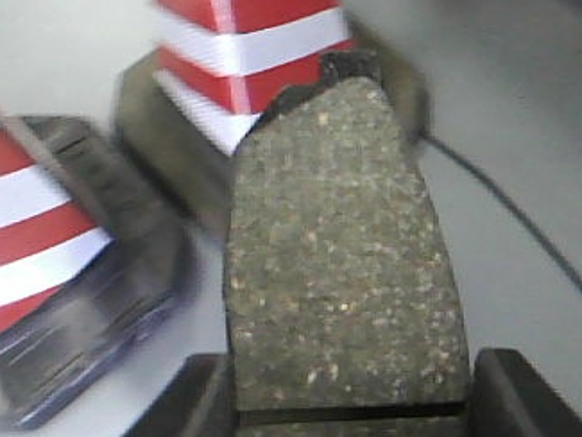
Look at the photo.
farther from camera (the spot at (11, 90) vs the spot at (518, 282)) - the spot at (11, 90)
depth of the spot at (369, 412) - 0.124m
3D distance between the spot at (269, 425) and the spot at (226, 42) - 0.839m
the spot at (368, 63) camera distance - 0.144m
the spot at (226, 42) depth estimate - 0.931m
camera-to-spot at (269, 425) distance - 0.123m
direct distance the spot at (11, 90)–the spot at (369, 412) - 1.241m
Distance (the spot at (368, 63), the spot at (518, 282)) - 1.007m
